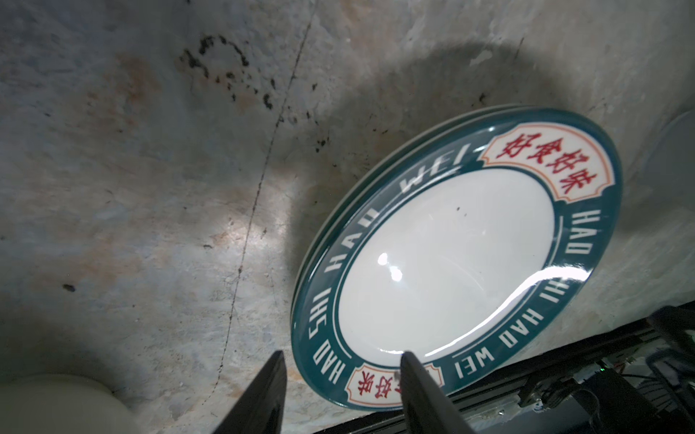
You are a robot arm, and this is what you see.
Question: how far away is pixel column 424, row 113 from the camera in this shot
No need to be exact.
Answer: 0.11 metres

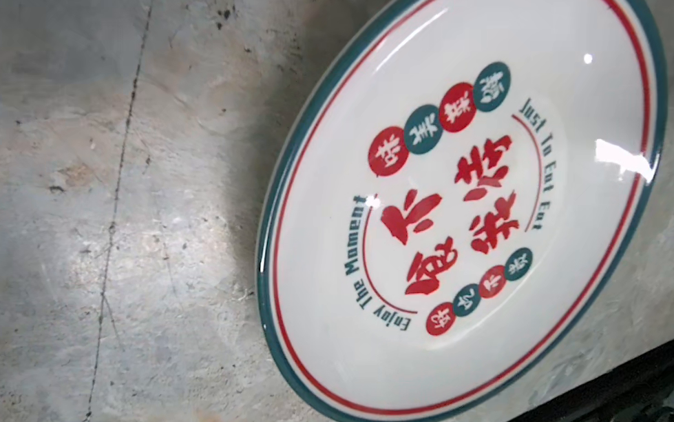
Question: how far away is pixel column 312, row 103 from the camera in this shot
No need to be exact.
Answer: 0.14 metres

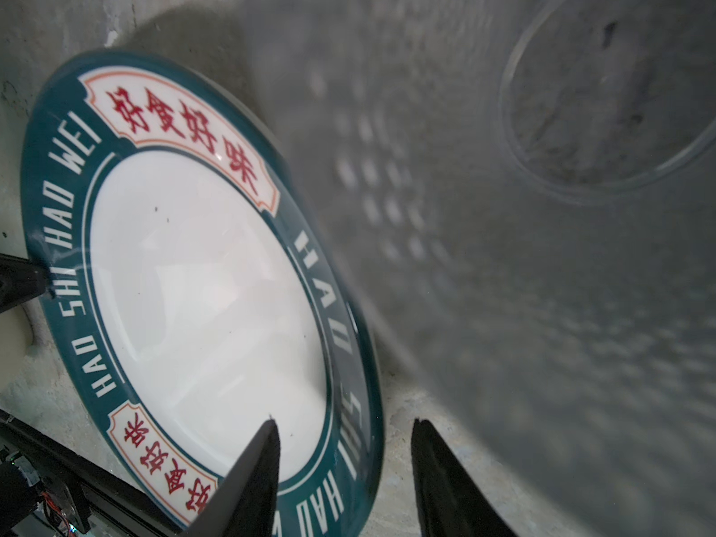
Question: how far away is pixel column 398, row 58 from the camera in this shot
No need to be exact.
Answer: 0.08 metres

